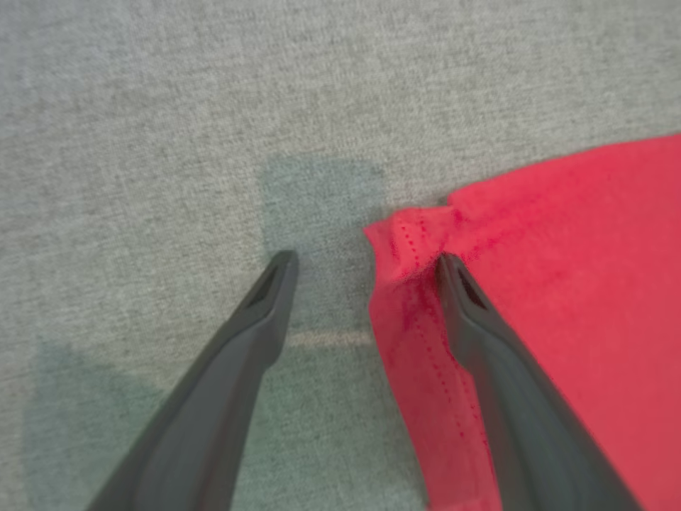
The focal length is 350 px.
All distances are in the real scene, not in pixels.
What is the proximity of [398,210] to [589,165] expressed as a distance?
65mm

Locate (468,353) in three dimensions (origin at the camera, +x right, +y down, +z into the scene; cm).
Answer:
(3.0, 2.3, 8.1)

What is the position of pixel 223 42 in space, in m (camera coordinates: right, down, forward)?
(-0.032, -0.058, 0.092)

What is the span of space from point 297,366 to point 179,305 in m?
0.037

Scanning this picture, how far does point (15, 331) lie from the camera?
94 millimetres

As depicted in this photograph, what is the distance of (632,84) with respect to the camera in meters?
0.104

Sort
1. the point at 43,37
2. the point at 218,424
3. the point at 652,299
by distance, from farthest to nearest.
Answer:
the point at 652,299, the point at 43,37, the point at 218,424

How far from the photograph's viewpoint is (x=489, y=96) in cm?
9.9

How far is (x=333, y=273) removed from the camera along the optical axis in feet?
0.327

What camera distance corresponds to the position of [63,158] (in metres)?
0.091

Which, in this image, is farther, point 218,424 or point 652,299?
point 652,299

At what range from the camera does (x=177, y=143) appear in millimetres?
93

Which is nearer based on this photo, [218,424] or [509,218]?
[218,424]

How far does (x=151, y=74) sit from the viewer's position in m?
0.091

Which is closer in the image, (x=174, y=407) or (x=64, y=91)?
(x=174, y=407)

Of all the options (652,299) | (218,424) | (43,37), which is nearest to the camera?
(218,424)

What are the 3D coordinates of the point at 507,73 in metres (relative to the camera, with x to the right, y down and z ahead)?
(0.050, -0.055, 0.099)

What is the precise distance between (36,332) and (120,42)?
81mm

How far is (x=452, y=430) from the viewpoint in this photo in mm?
107

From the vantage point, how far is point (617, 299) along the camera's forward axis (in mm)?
110

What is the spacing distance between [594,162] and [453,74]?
0.177 feet

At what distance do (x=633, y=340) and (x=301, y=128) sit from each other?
129 mm

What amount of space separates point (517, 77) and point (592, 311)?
0.258ft
